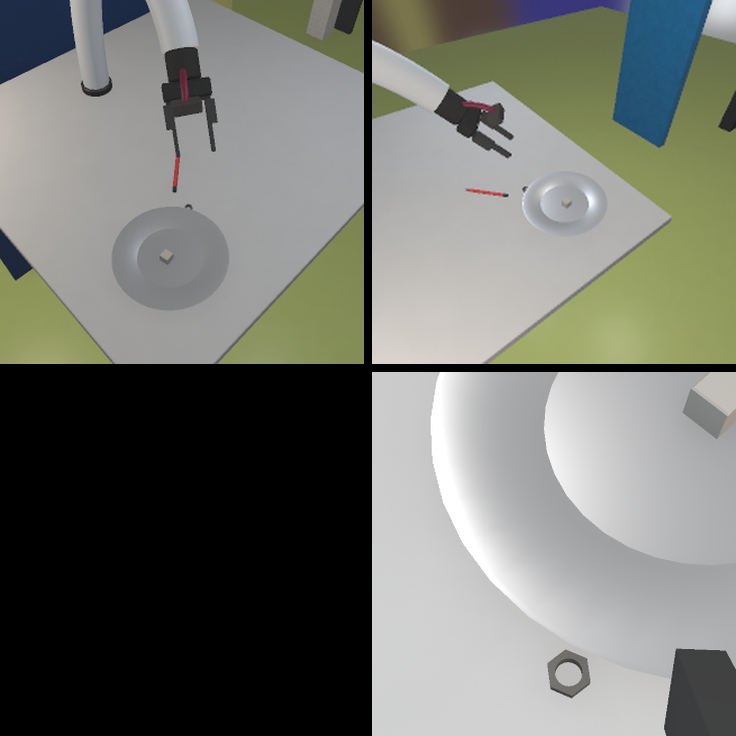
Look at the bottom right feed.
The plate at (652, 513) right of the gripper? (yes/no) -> Yes
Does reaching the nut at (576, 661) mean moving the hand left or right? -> Easy: right.
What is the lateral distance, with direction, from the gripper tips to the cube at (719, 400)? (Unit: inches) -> Around 3.5 in right.
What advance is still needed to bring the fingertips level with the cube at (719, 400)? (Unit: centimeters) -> About 18.7 cm, forward only.
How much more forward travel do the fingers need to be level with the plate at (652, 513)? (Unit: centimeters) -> Approximately 17.2 cm.
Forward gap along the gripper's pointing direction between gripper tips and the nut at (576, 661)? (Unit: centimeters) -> 12.5 cm from the fingertips.
